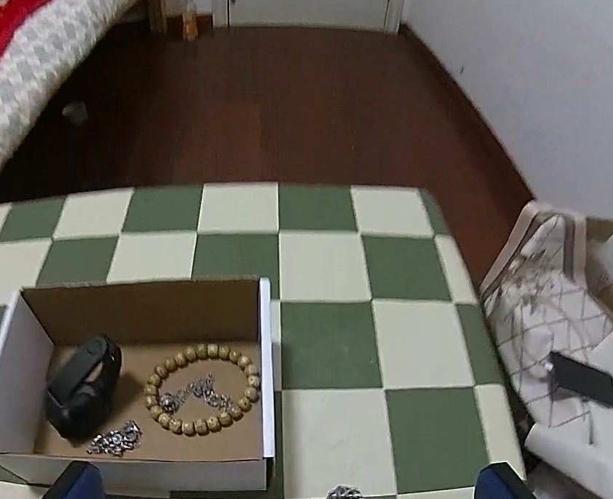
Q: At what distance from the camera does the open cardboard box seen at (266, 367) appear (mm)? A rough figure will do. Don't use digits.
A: Two hundred thirty-two millimetres.
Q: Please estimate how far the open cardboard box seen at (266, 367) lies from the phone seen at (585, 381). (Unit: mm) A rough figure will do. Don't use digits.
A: Five hundred eighty-six millimetres.
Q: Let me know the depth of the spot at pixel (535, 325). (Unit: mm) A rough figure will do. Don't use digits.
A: Six hundred thirty-six millimetres.
